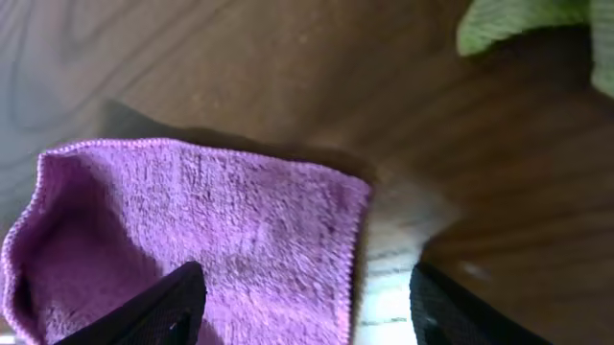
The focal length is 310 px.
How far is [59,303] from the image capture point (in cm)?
14.6

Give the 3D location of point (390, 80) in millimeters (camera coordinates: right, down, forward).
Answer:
(26, -27, 91)

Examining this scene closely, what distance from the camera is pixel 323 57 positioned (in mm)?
101

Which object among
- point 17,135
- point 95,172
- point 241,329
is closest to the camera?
point 241,329

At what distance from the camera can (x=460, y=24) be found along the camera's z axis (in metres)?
0.080

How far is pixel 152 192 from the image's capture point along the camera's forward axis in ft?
0.489

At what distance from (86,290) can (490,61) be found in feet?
0.630

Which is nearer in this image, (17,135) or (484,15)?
(484,15)

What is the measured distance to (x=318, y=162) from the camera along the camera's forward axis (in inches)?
4.28

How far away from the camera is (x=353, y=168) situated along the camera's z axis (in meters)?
0.102

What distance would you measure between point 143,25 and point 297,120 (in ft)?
0.306

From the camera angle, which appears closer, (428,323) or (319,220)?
(428,323)

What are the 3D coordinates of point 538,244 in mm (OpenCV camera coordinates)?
(61, 19, 80)

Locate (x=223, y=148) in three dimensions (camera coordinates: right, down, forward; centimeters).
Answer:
(-3.4, -1.0, 13.0)

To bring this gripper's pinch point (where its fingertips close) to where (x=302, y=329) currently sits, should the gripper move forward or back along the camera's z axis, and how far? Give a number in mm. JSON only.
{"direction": "forward", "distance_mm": 26}

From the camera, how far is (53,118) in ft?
0.669

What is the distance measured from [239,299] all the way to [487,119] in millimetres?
114

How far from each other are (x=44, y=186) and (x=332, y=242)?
5.46 inches

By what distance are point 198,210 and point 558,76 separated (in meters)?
0.130

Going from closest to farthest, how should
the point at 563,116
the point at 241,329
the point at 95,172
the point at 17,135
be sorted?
the point at 563,116 → the point at 241,329 → the point at 95,172 → the point at 17,135

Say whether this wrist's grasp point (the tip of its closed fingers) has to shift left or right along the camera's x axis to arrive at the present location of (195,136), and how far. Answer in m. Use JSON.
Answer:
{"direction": "left", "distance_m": 0.048}

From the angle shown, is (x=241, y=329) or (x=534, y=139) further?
(x=241, y=329)

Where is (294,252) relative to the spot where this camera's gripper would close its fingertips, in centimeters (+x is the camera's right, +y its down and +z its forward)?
(-0.4, -0.4, 2.2)

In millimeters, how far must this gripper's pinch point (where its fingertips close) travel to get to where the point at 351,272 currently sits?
22

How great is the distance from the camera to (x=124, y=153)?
14.9cm

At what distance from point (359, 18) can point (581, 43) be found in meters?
0.054

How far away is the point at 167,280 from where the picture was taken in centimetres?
8.6
